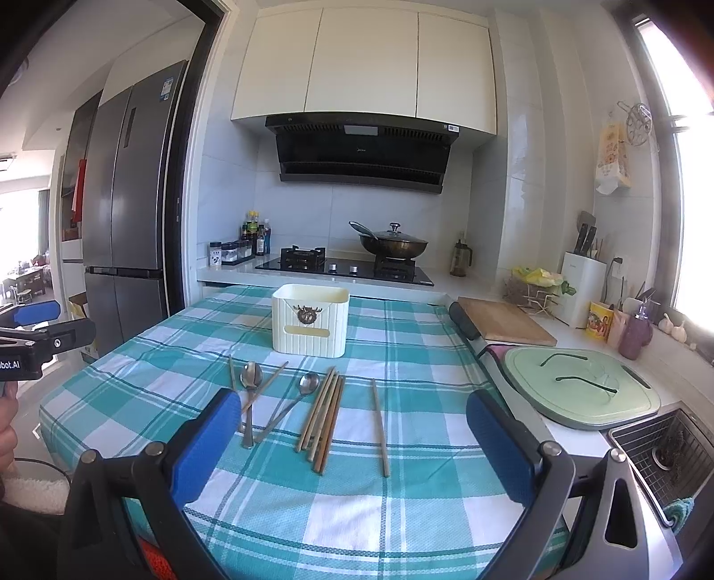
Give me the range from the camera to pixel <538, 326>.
Pixel <538, 326> is at a depth of 63.7 centimetres.
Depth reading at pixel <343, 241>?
Pixel <343, 241> has a depth from the camera of 152.5 centimetres.
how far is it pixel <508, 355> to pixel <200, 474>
Pixel <200, 474> lies at a distance from pixel <508, 355> of about 54.1 centimetres.
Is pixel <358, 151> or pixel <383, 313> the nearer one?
Comparing how far pixel <358, 151> and pixel <383, 313> are from the camera, the nearer is pixel <383, 313>.
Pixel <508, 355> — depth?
The depth of pixel <508, 355> is 47.3 centimetres.
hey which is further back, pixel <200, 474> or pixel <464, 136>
Measured from the camera, the farther of pixel <200, 474> and pixel <464, 136> is pixel <464, 136>.
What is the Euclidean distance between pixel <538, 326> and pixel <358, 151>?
Straight-line distance, pixel <538, 326> to pixel <358, 151>: 112.7 centimetres.
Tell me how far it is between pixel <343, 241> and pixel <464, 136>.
The actual distance between pixel <343, 241> and pixel <464, 136> is close to 87.9 centimetres.
